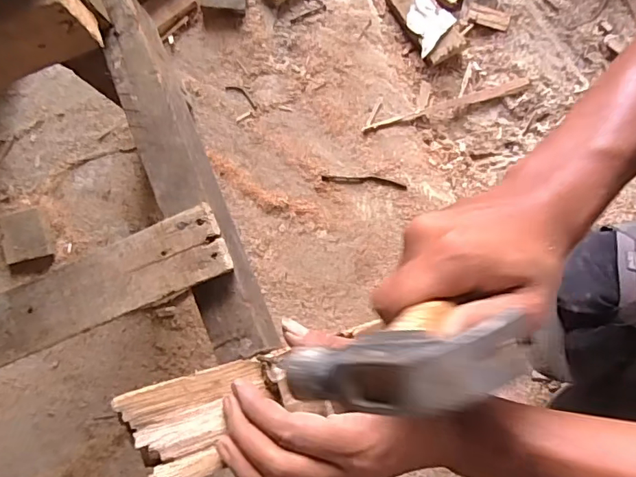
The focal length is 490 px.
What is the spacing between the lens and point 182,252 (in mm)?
346

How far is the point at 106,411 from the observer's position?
0.550 meters

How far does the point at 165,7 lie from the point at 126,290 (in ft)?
1.325

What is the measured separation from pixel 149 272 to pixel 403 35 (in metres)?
0.443

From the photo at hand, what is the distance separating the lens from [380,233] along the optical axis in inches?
21.62

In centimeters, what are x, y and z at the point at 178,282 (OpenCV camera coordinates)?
(-9.8, 3.0, 34.4)

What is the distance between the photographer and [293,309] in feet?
1.801

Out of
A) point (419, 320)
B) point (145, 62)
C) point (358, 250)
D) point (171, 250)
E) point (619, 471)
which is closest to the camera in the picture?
point (419, 320)

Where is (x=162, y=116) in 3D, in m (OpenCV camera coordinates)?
(-0.121, -0.096, 0.377)

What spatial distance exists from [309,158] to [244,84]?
12.4 cm

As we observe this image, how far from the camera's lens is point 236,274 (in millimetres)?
356

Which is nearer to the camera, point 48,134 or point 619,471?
point 619,471

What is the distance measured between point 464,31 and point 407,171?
0.683 feet

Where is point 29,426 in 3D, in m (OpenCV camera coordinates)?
(-0.319, 0.207, 0.552)

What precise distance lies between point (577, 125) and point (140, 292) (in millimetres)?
307

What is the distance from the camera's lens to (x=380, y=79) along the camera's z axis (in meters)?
0.579

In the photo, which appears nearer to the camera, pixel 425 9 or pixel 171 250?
pixel 171 250

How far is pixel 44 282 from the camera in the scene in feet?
1.155

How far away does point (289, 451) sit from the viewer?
0.274 metres

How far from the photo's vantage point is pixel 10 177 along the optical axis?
58.6 cm

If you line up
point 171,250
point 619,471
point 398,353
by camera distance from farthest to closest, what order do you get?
point 171,250 → point 619,471 → point 398,353

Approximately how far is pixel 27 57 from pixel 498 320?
36.7 cm

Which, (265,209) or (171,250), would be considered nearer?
(171,250)
